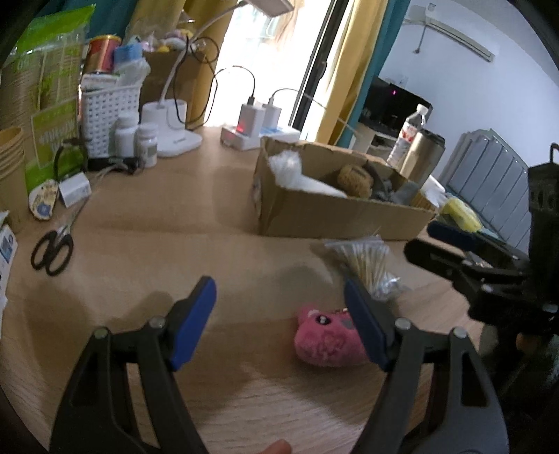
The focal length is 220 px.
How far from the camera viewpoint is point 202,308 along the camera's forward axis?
3.72 inches

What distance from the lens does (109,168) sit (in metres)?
0.222

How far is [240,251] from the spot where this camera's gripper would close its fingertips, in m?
0.085

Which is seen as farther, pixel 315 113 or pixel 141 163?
pixel 315 113

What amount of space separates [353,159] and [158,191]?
0.951 ft

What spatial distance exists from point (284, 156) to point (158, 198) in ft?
0.534

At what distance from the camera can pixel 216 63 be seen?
0.410m

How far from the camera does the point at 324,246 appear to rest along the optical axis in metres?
0.244

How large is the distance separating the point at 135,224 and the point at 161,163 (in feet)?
0.439

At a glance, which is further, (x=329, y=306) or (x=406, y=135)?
(x=406, y=135)

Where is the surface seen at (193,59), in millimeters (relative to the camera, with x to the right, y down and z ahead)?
(-150, -294, 272)

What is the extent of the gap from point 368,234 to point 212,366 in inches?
9.12

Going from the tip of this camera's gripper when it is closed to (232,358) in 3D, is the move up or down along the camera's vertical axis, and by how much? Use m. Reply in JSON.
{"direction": "down", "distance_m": 0.060}

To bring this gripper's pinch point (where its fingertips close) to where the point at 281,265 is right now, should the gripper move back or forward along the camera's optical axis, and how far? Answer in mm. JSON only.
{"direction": "forward", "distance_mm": 77}

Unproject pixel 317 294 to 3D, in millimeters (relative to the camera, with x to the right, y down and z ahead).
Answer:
(37, 65, 192)

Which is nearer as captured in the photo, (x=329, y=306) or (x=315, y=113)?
(x=329, y=306)

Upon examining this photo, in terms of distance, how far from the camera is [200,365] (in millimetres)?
119

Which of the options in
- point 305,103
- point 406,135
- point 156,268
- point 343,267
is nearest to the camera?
point 156,268

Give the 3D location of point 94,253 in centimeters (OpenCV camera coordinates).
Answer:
(-17.4, 2.6, 14.6)

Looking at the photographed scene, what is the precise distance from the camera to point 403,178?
1.100 ft

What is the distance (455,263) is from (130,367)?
228 millimetres

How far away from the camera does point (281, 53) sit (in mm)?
1256

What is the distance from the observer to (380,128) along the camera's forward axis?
4.290ft

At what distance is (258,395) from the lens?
0.113m

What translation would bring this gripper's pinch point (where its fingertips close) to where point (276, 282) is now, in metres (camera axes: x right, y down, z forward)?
(-0.001, 0.017, 0.061)

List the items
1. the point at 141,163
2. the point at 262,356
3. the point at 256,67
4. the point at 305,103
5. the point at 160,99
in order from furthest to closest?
the point at 256,67 → the point at 305,103 → the point at 160,99 → the point at 141,163 → the point at 262,356

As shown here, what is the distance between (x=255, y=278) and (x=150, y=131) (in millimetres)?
237
